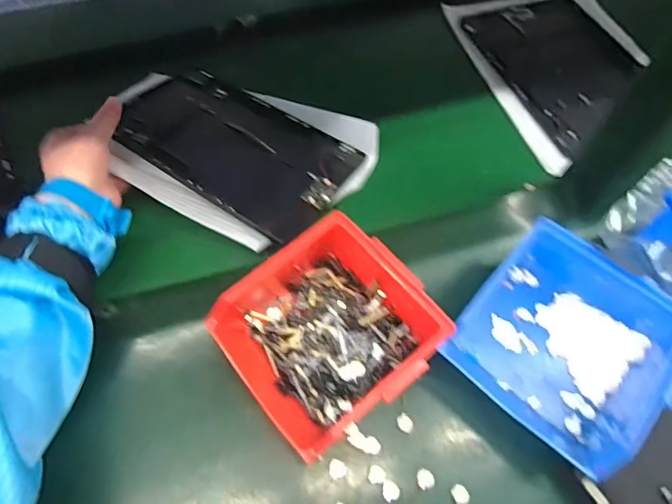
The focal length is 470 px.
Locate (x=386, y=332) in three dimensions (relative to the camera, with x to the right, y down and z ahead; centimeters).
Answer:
(3.5, 6.0, 37.8)

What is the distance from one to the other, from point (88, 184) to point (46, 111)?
0.718 feet

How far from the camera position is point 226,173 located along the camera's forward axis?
42.6 centimetres

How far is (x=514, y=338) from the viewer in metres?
0.41

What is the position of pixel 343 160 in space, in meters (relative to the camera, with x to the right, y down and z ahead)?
(0.005, -0.093, 0.474)

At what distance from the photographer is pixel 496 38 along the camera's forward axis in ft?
1.92

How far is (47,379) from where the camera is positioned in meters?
0.30

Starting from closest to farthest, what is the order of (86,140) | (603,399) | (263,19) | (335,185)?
(86,140) → (603,399) → (335,185) → (263,19)

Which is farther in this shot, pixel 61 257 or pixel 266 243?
pixel 266 243

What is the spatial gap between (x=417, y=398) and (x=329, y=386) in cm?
6.8

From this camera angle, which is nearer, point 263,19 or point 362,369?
point 362,369

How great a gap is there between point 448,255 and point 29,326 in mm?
331

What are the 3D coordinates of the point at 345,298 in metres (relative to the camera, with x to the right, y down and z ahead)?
(0.005, 0.036, 0.394)

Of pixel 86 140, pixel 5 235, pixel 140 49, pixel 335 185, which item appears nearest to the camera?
pixel 5 235

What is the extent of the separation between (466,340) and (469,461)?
87 mm

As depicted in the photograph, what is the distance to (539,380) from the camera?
1.317 feet

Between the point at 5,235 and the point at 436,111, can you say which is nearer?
the point at 5,235

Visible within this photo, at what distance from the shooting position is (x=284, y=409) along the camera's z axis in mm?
348

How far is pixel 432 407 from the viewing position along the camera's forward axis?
380 mm

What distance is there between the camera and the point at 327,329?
37.7 cm

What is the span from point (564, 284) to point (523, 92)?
0.24 meters

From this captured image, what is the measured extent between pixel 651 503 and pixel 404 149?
350 mm

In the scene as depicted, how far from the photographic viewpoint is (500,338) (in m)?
0.41
